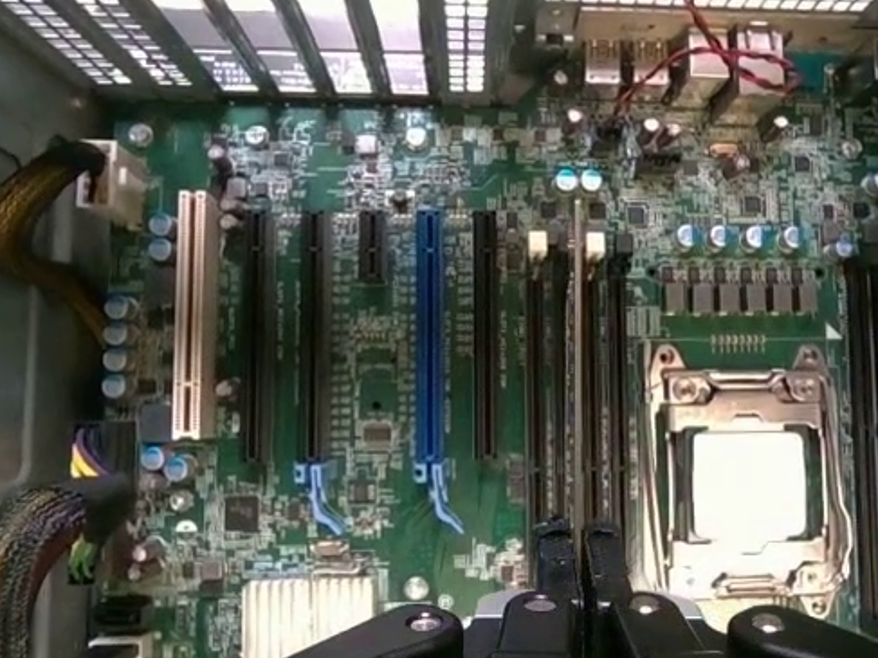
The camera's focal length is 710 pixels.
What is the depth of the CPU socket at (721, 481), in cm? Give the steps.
Real size ≈ 7.6 cm
Edge pixels: (643, 480), (841, 483)
Size in the image = √((841 − 643)² + (483 − 480)²) = 198 px
Distance from the camera = focal length × real size / size in the image = 710 × 7.6 / 198 = 27.3 cm
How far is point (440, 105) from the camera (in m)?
0.27
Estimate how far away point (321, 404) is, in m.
0.25
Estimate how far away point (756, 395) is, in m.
0.26
